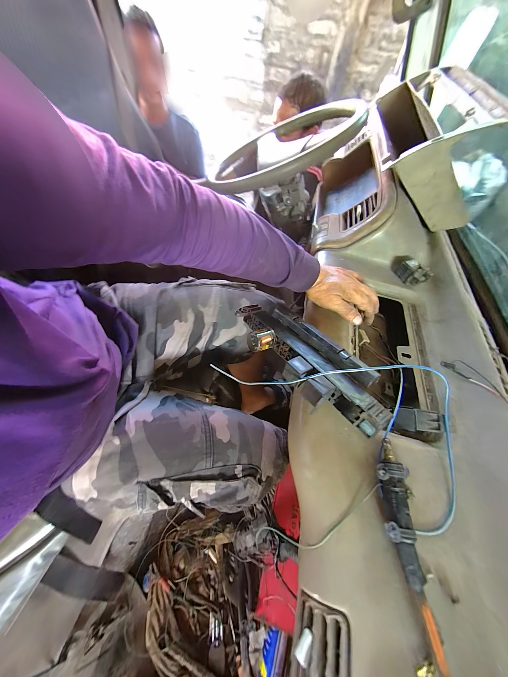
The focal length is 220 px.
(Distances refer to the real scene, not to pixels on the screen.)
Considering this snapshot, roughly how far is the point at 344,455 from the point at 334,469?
22 mm

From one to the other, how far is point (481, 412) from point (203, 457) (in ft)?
1.332

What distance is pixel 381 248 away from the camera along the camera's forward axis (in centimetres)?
45.6

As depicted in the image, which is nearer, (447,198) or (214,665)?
(447,198)

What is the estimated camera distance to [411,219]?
44.9 centimetres

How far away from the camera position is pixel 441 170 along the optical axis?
41.2 cm

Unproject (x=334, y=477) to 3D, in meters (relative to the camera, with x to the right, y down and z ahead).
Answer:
(0.095, 0.166, 0.258)

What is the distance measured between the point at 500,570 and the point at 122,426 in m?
0.479

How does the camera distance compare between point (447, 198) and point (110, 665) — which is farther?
point (110, 665)

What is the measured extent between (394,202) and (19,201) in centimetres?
56.8

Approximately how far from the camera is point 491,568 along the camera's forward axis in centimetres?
22.2

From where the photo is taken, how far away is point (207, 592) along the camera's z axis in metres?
0.602

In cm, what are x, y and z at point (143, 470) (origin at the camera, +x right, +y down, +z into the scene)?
(-16.1, 19.3, 31.6)

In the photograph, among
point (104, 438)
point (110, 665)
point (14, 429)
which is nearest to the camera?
point (14, 429)

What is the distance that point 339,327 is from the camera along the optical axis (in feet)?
1.258

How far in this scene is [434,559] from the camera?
226 mm

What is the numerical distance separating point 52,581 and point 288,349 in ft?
2.238

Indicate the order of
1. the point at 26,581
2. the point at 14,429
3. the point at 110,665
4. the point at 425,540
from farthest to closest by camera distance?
the point at 110,665 → the point at 26,581 → the point at 425,540 → the point at 14,429

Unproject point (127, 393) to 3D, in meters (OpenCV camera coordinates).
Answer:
(-0.228, 0.098, 0.388)

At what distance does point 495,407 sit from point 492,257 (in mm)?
414

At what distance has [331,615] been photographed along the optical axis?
20.5 centimetres

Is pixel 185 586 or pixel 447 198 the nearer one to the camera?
pixel 447 198

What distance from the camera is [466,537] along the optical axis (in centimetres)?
23.7
